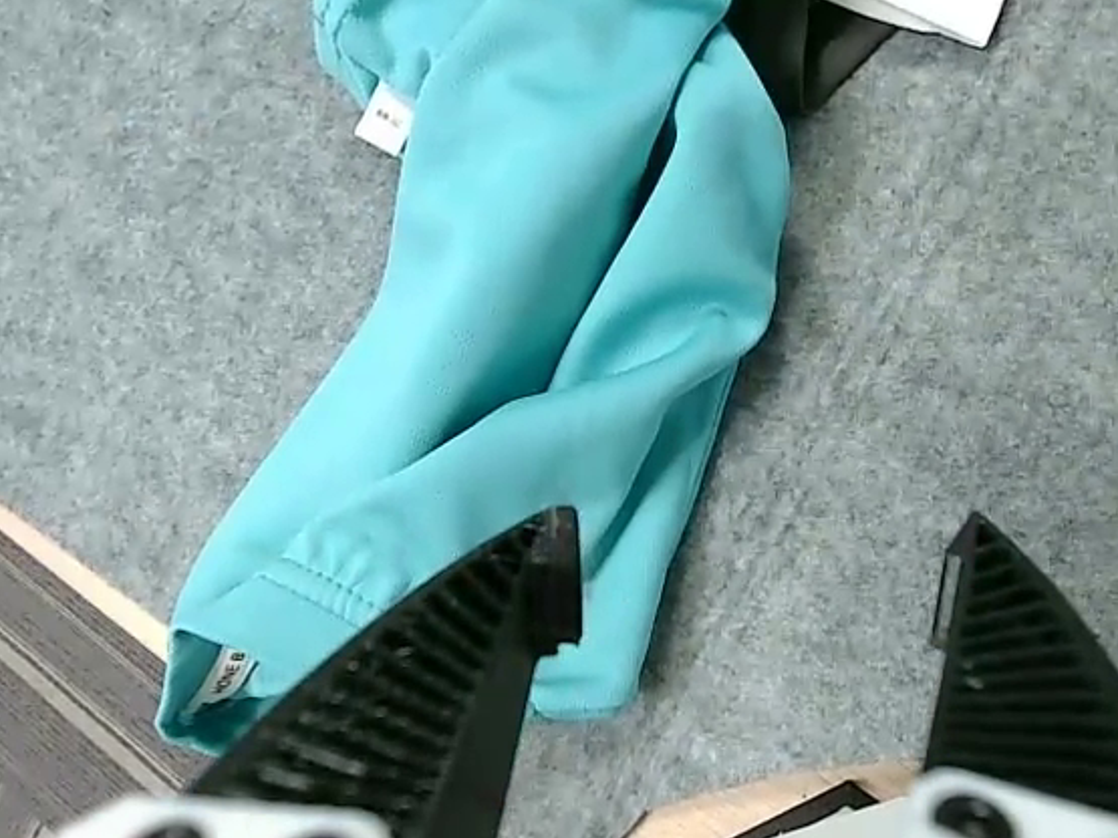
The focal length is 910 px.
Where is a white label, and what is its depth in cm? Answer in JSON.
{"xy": [383, 127], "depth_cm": 24.8}
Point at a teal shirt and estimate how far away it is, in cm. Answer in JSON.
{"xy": [577, 295], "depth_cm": 23.1}
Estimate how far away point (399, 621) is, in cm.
10.4
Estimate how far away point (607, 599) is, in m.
0.246
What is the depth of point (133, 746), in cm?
123.7
